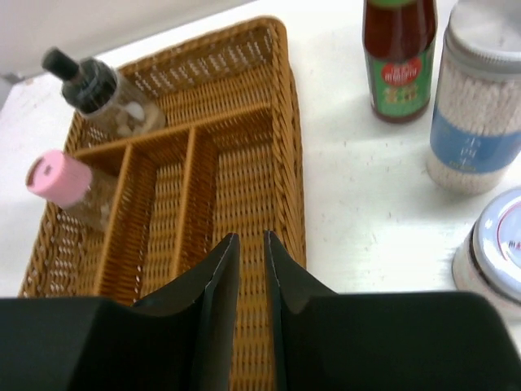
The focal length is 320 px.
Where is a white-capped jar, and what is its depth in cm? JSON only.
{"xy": [480, 121], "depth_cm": 18.0}
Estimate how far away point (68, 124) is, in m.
0.53
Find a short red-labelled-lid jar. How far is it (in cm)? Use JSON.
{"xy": [496, 244], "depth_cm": 15.8}
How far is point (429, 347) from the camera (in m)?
0.03
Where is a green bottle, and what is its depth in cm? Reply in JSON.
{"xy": [399, 61], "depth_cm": 23.7}
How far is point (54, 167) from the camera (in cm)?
29.4
